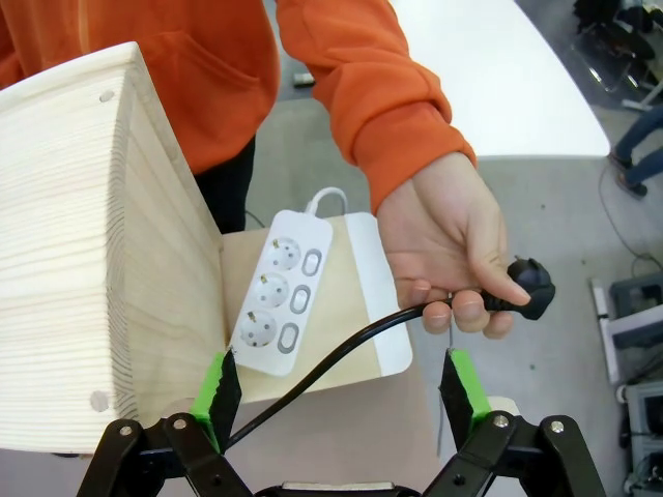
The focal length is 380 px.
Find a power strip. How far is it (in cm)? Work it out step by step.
Position in the image: (270, 326)
Edges: (256, 369), (307, 213)
Size in the image = √((307 - 256)² + (369 - 213)²) = 164 px
Real size ≈ 17.7 cm
Depth = focal length · real size / size in the image = 380 · 17.7 / 164 = 41.0 cm
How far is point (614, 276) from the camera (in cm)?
158.1
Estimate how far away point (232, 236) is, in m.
0.452
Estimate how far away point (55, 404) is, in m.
0.107
